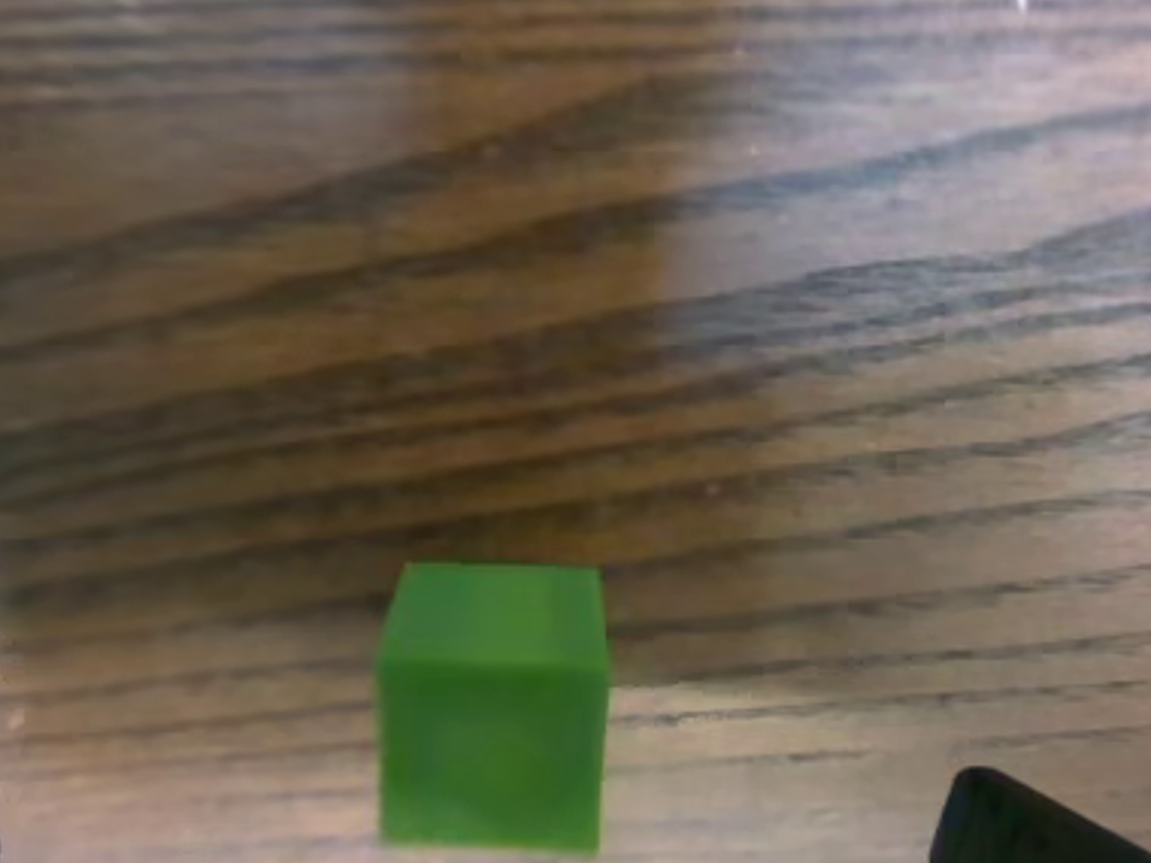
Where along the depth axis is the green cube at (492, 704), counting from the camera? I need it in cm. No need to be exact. approx. 11 centimeters
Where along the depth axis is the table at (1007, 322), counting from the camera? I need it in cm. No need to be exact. approx. 12 centimeters
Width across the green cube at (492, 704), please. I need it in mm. approx. 25 millimeters
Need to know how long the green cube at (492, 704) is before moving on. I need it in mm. approx. 35 millimeters
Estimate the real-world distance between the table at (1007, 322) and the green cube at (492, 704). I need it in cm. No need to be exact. approx. 8 centimeters
